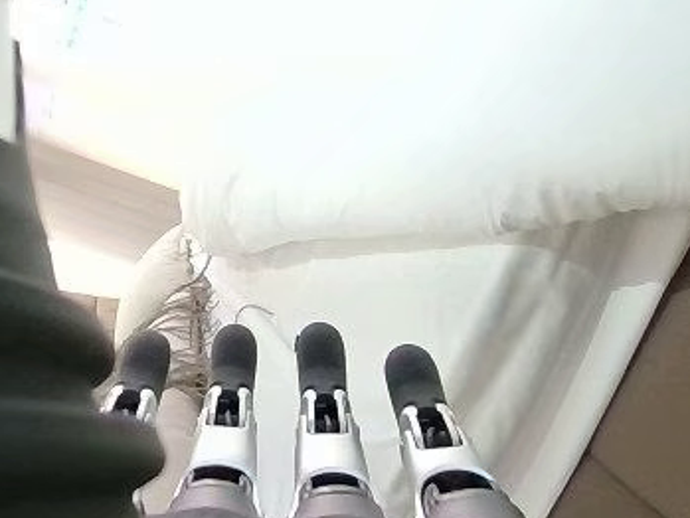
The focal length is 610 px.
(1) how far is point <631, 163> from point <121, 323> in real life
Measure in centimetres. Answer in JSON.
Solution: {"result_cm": 139.2}
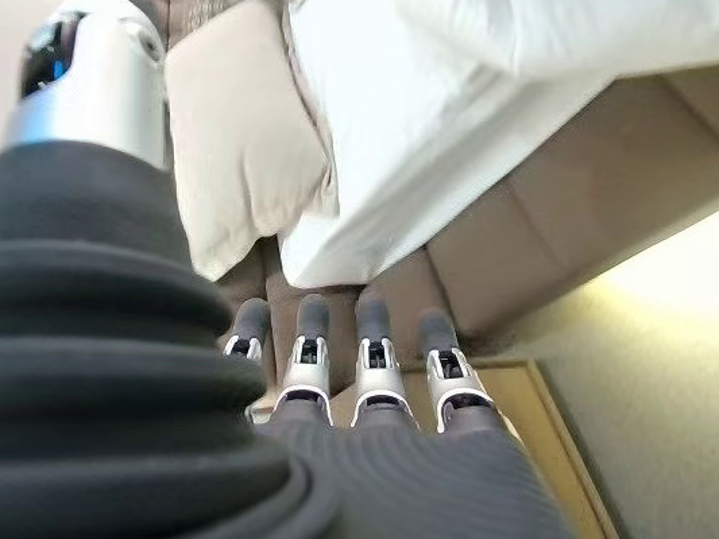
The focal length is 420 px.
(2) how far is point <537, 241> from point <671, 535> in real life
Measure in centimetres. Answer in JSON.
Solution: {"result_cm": 40.8}
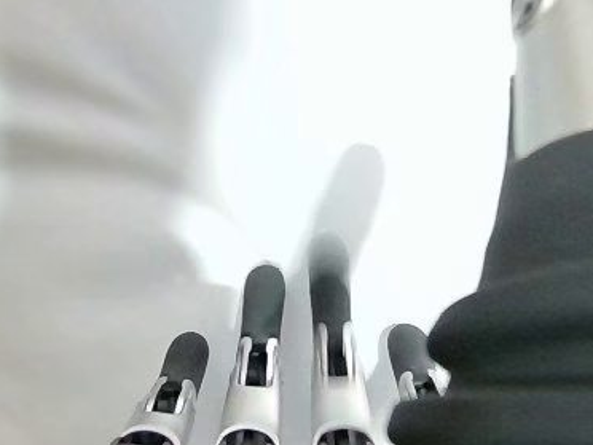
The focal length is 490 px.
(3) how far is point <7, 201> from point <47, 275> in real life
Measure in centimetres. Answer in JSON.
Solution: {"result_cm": 2.3}
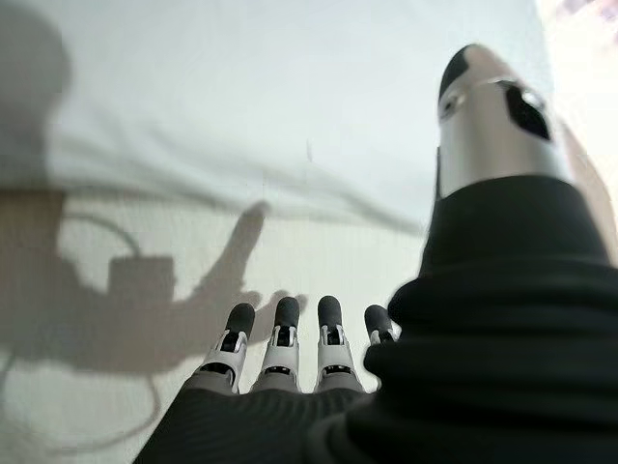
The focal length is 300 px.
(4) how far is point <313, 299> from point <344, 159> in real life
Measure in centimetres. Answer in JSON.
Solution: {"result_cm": 10.2}
